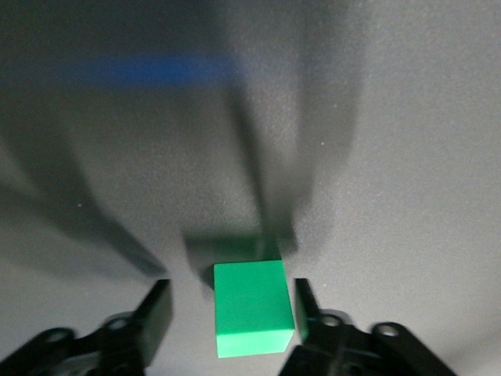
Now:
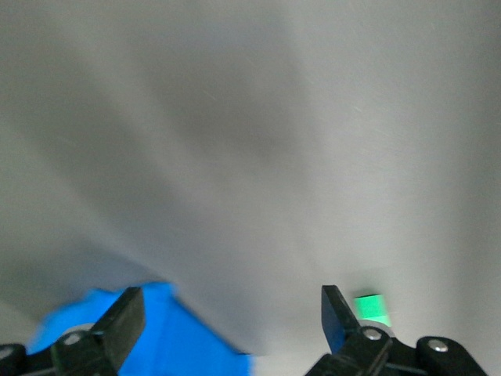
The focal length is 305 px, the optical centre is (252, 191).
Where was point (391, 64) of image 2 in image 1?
[451, 324]
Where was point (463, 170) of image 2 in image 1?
[451, 358]
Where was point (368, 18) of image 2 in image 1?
[458, 307]
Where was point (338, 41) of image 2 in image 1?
[424, 315]
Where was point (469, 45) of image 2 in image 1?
out of view
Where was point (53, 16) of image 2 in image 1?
[117, 297]
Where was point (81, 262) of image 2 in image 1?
out of view
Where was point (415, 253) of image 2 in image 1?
out of view
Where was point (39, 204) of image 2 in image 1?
out of view
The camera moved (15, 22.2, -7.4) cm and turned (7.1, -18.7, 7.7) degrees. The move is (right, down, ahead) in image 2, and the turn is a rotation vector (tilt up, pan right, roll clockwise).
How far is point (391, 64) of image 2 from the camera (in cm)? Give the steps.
In image 1: (451, 324)
Lens distortion: small
With the camera's turn undone = (451, 324) rotated by (-7.1, 18.7, -7.7) degrees = (698, 385)
Shift in y = 385 - 64 = 321 px
Pixels from centre = 385 - 191 = 194 px
Depth = (focal length * move down - pixels from centre * move ahead) / shift = (305 * 22.2 - 194 * (-7.4)) / 321 = (6771 - (-1435.6)) / 321 = 8206.6 / 321 = 25.6 cm
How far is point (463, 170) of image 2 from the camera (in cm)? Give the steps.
In image 1: (451, 358)
Lens distortion: small
With the camera's turn undone = (451, 358) rotated by (-7.1, 18.7, -7.7) degrees = (715, 441)
Shift in y = 441 - 170 = 271 px
Pixels from centre = 441 - 191 = 250 px
Depth = (focal length * move down - pixels from centre * move ahead) / shift = (305 * 22.2 - 250 * (-7.4)) / 271 = (6771 - (-1850)) / 271 = 8621 / 271 = 31.8 cm
